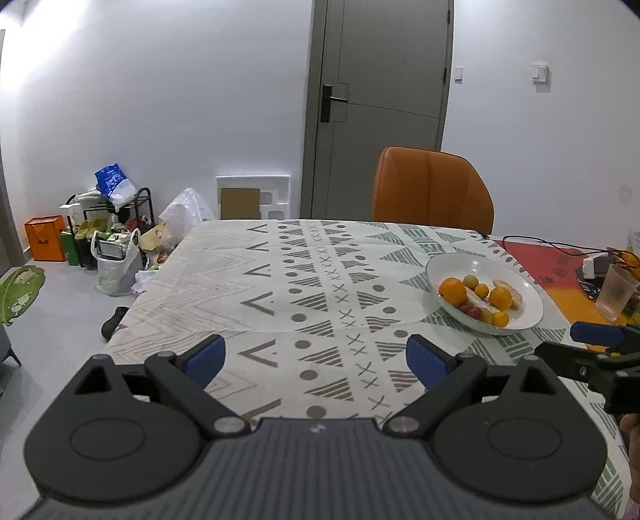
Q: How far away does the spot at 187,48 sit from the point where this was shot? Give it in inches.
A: 50.4
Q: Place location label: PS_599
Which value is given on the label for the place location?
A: PS_599
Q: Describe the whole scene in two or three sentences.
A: A table with a geometric-patterned cloth fills the middle of a white-walled room, with a white dish of fruit on its right side and a brown-orange chair behind it. A grey door with a dark handle stands in the back wall, and a small black rack surrounded by bags and boxes is on the floor to the left. Black gripper parts with blue pads take up the foreground.
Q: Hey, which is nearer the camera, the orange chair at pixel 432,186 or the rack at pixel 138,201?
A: orange chair
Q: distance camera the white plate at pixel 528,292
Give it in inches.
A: 15.9
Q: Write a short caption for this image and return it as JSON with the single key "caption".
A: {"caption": "A gripper in front of a patterned tablecloth with a dish of fruit"}
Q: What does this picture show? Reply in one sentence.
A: A robot or hand-held gripper with dark jaws and blue pads faces a table covered with a patterned cloth, where a white dish of fruit sits near a chair.
